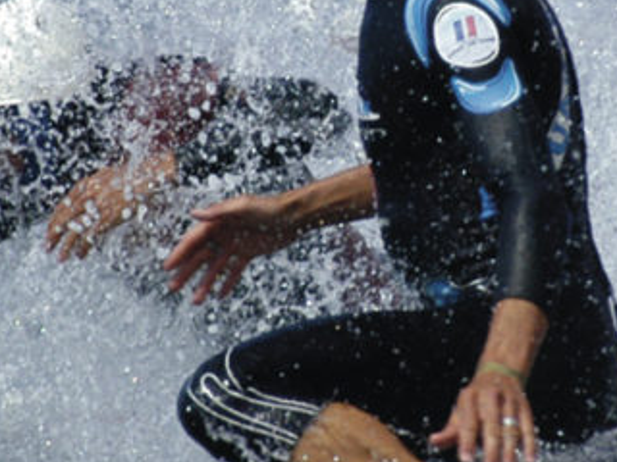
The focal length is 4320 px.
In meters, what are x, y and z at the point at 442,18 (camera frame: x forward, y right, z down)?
(7.58, 0.24, -0.37)

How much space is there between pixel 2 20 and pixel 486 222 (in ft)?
9.99

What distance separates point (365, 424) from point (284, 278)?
3112 millimetres

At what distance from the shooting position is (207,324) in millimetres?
11040

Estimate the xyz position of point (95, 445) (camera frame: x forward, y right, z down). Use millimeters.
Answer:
(11987, -588, 594)

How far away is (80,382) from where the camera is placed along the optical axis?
40.4ft

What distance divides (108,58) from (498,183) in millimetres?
3721

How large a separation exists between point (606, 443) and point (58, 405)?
4524 millimetres

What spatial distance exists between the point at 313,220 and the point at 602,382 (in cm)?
95

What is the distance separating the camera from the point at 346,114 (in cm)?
1086

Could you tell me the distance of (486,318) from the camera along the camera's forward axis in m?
7.98

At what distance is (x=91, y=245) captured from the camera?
9834mm

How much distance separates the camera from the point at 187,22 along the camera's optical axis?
12.6 metres

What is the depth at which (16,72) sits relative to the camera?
1071 centimetres

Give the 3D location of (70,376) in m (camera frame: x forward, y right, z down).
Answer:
(12.38, -0.68, 0.41)

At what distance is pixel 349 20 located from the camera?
43.3 feet

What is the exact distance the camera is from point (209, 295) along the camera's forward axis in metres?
8.82

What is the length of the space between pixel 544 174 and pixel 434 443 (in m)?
0.54
